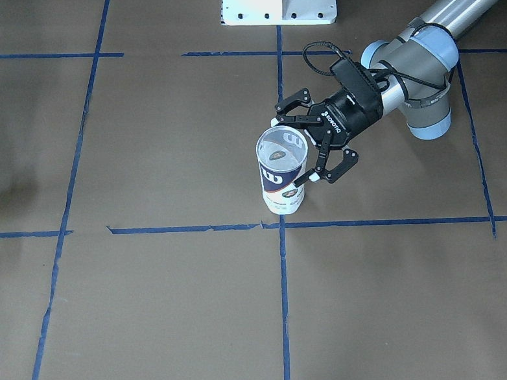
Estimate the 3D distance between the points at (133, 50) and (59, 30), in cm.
17.9
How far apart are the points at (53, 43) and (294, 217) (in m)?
0.661
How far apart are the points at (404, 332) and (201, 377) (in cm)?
34.3
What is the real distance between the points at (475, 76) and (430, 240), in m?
0.399
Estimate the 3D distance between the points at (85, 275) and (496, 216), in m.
0.762
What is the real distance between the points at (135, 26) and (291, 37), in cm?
35.1
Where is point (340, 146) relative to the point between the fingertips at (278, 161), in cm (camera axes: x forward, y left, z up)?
-1.1, -9.5, 2.3
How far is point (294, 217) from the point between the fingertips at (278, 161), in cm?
18.4
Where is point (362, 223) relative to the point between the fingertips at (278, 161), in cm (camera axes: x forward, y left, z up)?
15.6, -14.6, -11.2
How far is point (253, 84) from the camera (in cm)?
96.1
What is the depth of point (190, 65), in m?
0.971
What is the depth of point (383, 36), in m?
1.026
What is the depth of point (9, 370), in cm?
71.9
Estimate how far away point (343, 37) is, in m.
1.022
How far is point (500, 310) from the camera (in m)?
0.786
